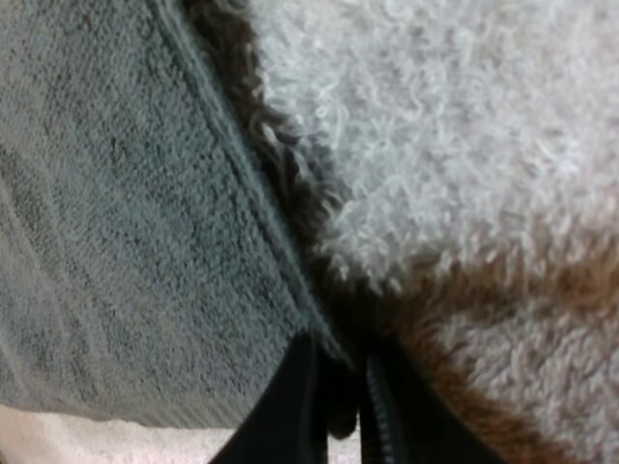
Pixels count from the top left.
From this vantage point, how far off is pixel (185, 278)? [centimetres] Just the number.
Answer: 14
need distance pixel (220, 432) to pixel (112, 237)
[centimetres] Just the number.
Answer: 7
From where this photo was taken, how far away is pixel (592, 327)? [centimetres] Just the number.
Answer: 8
